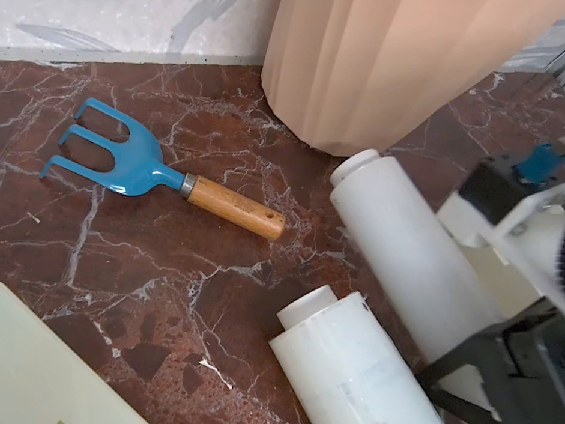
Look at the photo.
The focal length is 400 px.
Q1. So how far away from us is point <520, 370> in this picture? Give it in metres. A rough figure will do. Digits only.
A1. 0.24

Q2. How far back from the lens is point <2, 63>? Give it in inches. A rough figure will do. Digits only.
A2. 12

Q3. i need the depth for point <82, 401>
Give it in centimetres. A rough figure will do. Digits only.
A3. 15

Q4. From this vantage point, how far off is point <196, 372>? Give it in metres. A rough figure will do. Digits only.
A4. 0.27

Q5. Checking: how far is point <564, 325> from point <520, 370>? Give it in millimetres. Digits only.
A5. 29

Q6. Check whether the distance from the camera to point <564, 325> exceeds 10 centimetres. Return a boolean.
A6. true

